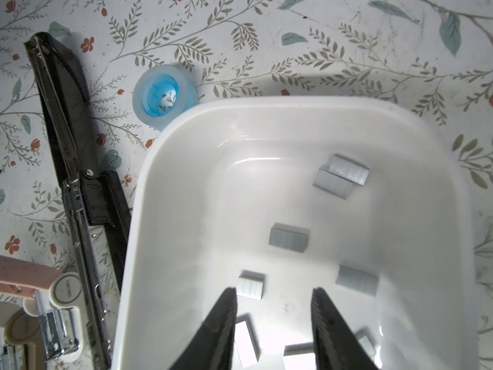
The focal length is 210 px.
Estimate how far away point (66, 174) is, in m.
0.172
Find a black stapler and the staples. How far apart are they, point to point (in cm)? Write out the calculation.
Black stapler: pixel (72, 135), depth ≈ 17.7 cm
Staples: pixel (288, 237), depth ≈ 15.8 cm
Offset across the image ≈ 19.8 cm
Depth offset = 17.7 − 15.8 = 1.9 cm
Total distance = √(offset across the image² + depth offset²) = √(19.8² + 1.9²) = 19.9 cm
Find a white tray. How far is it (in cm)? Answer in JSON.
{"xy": [168, 160], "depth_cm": 12.7}
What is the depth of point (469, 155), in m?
0.152
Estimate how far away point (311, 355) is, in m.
0.146
